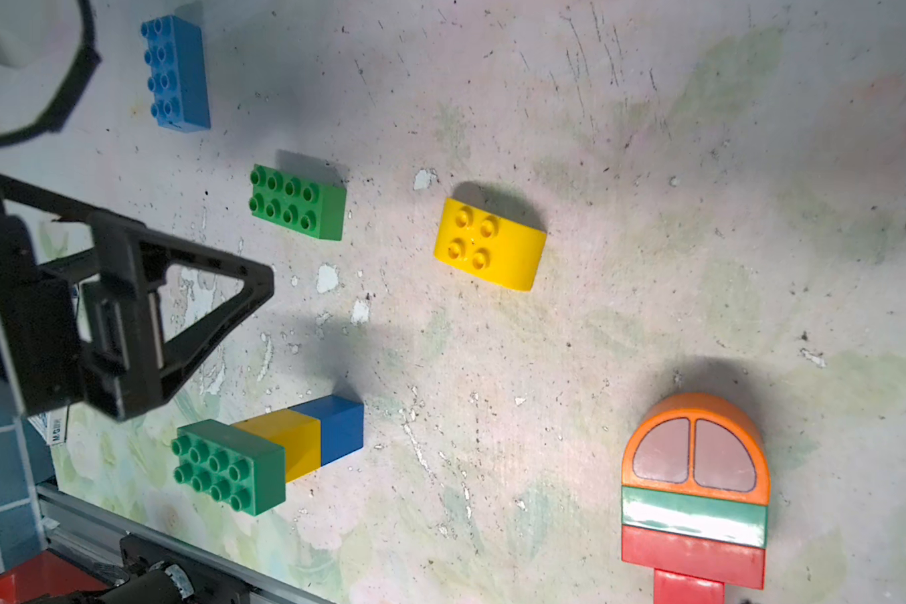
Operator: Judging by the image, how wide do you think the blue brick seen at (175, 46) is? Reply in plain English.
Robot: From the image, the width of the blue brick seen at (175, 46) is estimated at 3.8 centimetres.
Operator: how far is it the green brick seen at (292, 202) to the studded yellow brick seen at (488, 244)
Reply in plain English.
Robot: Taking depth into account, the green brick seen at (292, 202) and the studded yellow brick seen at (488, 244) are 14.7 centimetres apart.
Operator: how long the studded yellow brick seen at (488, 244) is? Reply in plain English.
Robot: Lengthwise, the studded yellow brick seen at (488, 244) comes in at around 5.8 centimetres.
